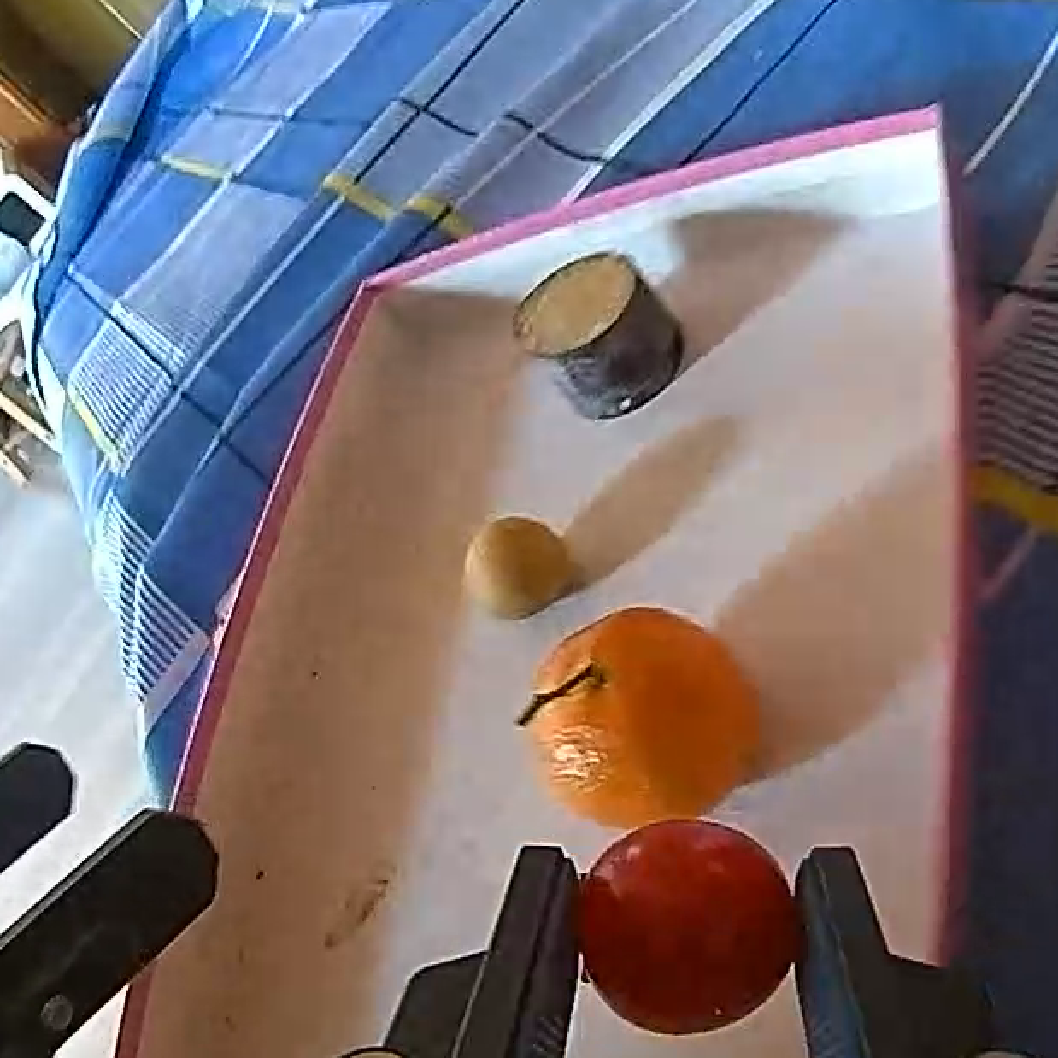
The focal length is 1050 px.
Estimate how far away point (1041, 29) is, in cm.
26.2
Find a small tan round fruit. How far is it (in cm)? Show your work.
Location: (518, 564)
Opposite edges: (467, 589), (563, 541)
Span in pixels = sqrt((563 - 467)^2 + (589 - 541)^2) = 107 px
Physical span: about 2.5 cm
Depth = focal length * physical span / span in pixels = 1050 * 2.5 / 107 = 24.5 cm
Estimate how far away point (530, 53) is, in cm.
39.4
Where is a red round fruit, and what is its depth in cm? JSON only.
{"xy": [689, 927], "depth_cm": 10.9}
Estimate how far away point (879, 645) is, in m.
0.20
